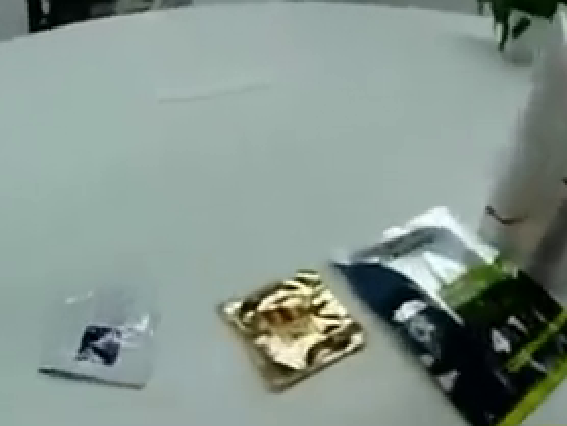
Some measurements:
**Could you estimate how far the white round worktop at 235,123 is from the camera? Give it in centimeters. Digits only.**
43.6

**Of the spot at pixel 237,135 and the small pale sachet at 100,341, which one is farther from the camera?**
spot at pixel 237,135

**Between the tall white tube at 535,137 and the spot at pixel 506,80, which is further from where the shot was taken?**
spot at pixel 506,80

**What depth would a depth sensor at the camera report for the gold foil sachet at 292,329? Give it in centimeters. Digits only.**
23.4

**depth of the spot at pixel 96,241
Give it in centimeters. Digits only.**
27.9

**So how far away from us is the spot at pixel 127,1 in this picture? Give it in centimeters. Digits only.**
269.7

